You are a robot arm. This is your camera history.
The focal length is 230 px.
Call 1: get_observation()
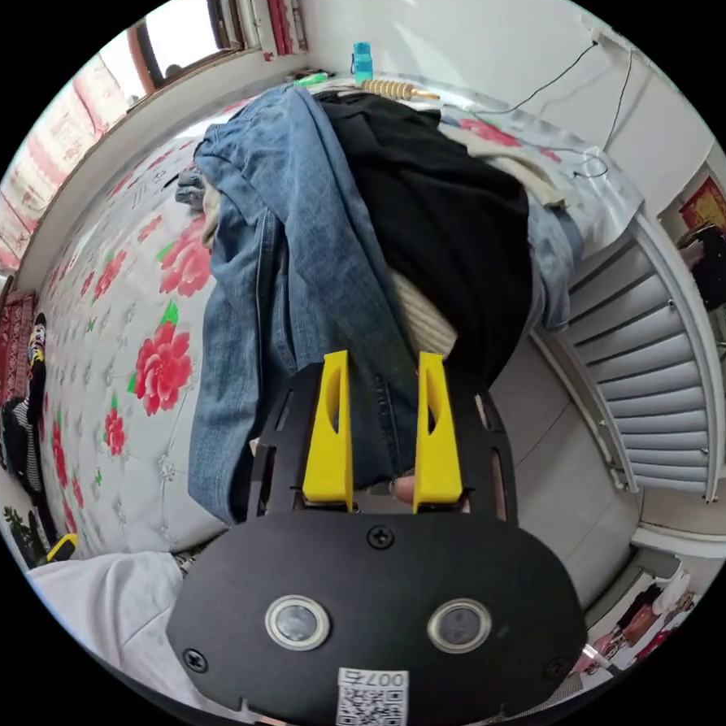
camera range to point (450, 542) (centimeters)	4
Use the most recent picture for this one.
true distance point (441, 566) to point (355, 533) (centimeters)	2
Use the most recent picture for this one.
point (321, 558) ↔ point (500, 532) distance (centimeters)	4
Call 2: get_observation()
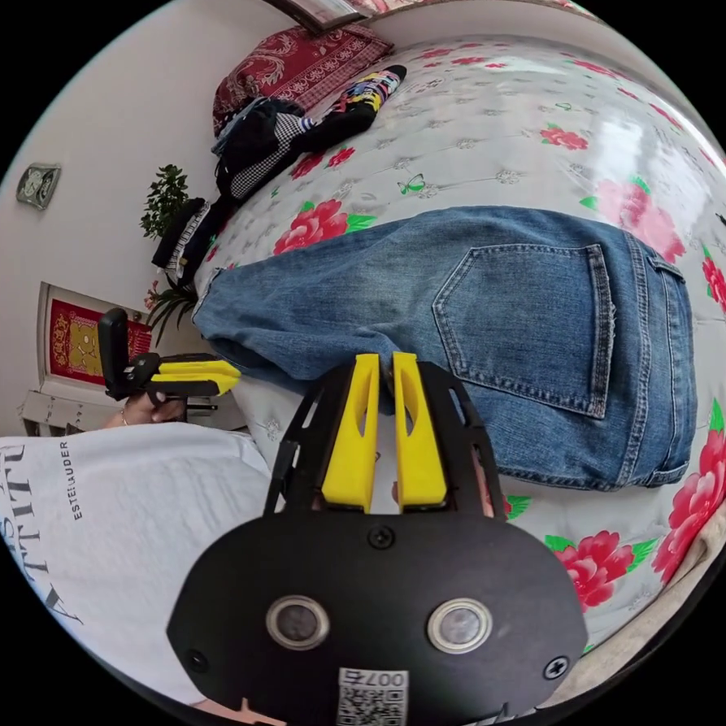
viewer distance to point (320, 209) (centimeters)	43
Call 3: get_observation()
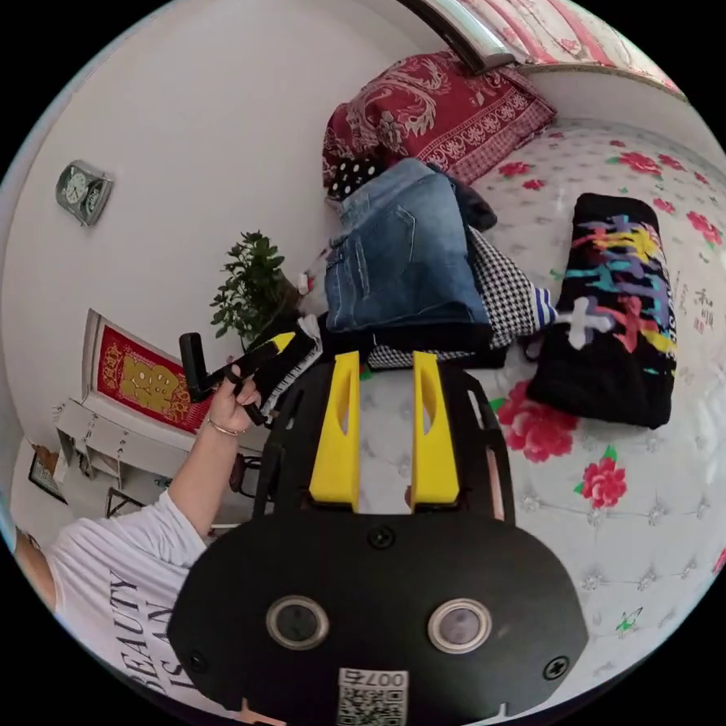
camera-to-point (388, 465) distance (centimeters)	51
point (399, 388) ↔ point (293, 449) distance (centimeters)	53
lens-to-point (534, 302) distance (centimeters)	33
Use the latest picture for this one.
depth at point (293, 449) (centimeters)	7
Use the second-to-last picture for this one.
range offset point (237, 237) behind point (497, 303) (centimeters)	50
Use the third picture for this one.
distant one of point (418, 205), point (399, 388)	point (399, 388)
